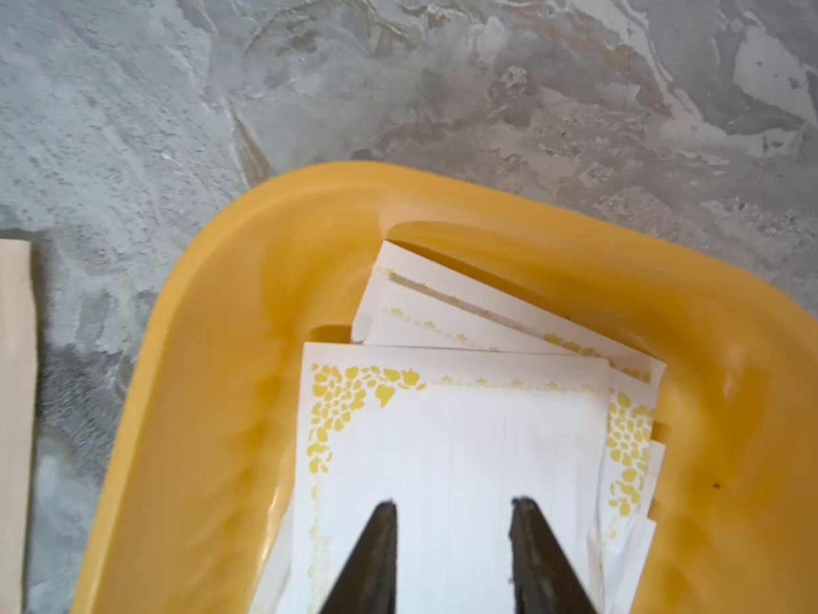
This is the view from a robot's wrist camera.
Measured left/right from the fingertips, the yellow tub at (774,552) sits 8.1 cm to the right.
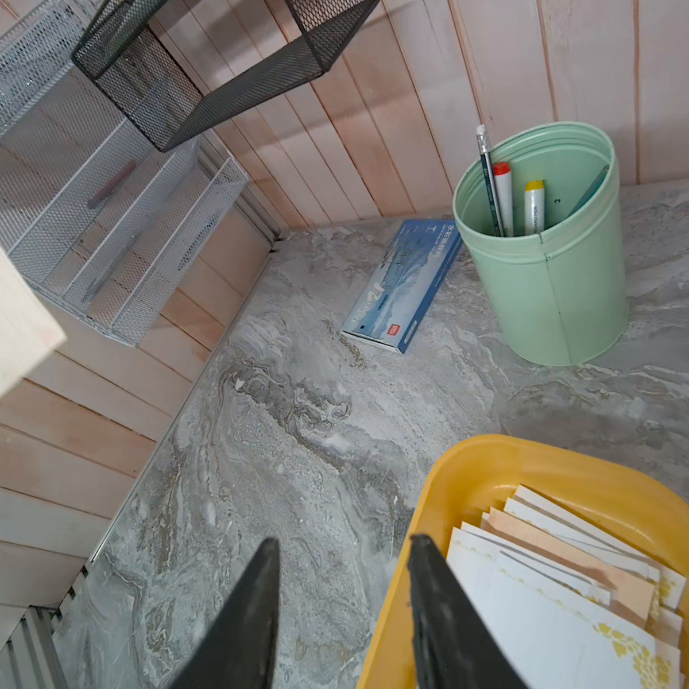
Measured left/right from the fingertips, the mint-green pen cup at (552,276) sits 13.9 cm to the right.
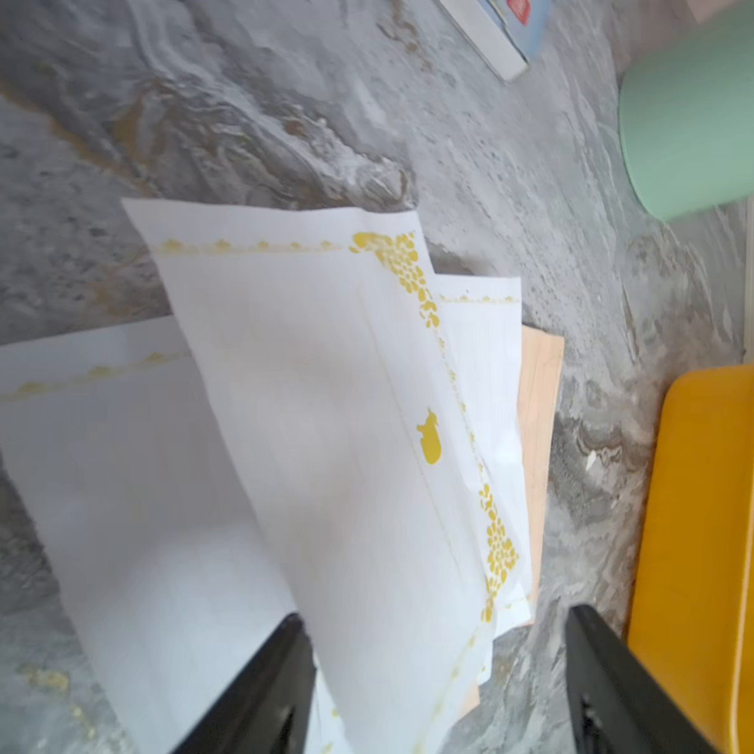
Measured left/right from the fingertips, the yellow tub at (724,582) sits 15.1 cm to the right.
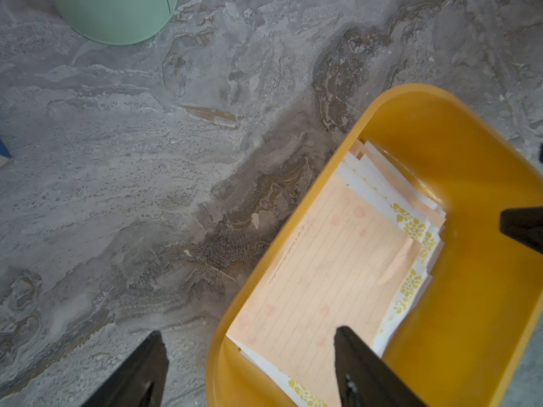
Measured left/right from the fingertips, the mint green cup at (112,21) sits 10.3 cm to the left.
